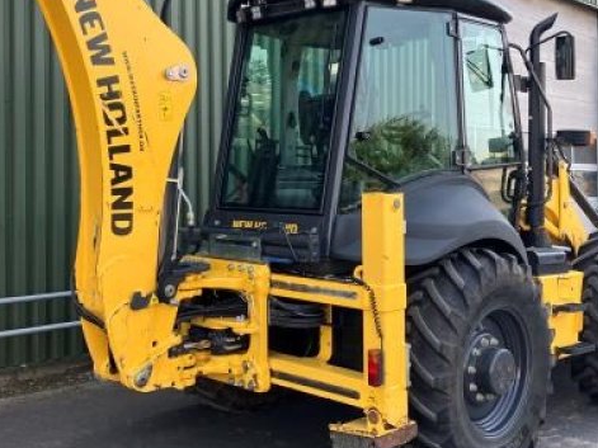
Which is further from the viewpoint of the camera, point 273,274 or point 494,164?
point 494,164

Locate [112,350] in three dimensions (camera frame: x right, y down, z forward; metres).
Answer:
(-0.86, 0.58, 3.90)

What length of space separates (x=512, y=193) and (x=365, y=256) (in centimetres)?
179

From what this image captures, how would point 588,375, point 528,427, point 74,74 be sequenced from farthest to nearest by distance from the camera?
point 588,375, point 528,427, point 74,74

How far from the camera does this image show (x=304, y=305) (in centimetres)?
438

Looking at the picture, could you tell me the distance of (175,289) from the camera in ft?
13.4

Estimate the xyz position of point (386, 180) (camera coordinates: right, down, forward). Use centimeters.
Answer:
(46, -23, 444)

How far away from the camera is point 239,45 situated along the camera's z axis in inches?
195

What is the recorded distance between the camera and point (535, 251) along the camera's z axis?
17.4 feet

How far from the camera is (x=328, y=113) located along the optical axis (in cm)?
442

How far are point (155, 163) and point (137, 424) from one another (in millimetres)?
2165

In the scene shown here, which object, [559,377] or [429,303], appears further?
[559,377]

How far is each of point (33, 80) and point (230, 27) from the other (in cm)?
222

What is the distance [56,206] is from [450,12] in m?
3.62

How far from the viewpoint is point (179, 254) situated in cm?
453

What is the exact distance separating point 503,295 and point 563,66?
1781 mm

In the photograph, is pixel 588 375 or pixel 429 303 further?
pixel 588 375

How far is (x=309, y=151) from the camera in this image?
4.54 meters

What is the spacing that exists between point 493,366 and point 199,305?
154cm

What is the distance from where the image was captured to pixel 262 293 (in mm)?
4281

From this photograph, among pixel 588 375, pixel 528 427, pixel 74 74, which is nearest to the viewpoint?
pixel 74 74

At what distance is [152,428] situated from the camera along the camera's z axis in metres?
5.34

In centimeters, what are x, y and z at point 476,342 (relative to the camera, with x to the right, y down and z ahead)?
(92, 61, 441)
